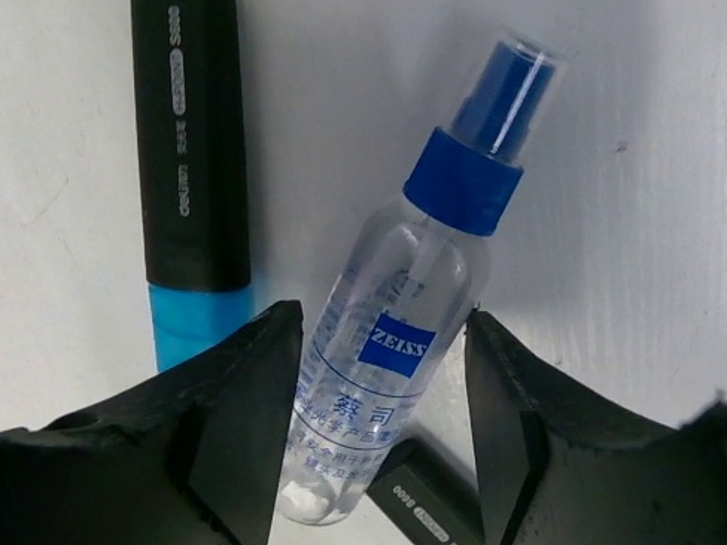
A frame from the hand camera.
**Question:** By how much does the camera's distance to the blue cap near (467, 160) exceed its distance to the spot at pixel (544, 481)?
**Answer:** 5.8 centimeters

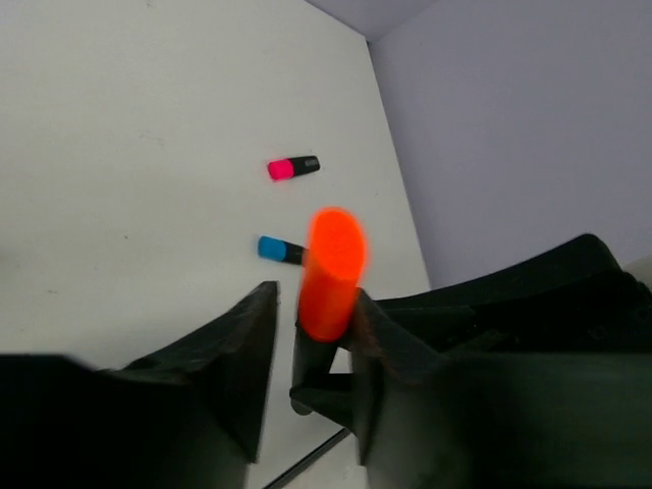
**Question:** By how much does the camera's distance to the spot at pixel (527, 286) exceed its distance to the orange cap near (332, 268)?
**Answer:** 5.2 centimeters

